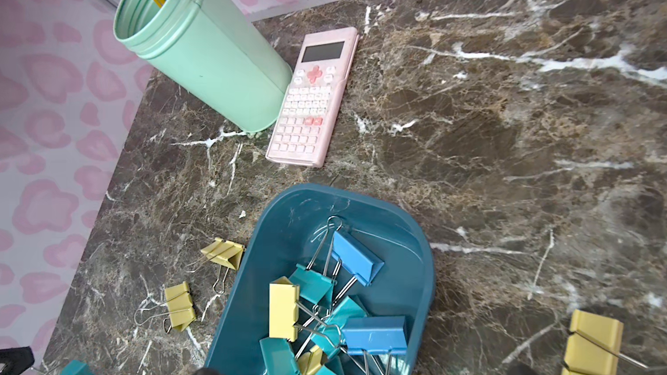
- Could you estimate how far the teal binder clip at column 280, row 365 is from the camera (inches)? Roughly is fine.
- 10 inches.
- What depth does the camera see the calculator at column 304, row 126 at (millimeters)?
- 344 millimeters.
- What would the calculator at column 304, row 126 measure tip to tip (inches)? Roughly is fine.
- 7 inches.
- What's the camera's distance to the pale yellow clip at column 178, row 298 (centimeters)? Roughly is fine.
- 37 centimeters.
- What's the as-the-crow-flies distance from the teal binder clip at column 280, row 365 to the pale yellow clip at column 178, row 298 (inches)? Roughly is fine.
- 7 inches.
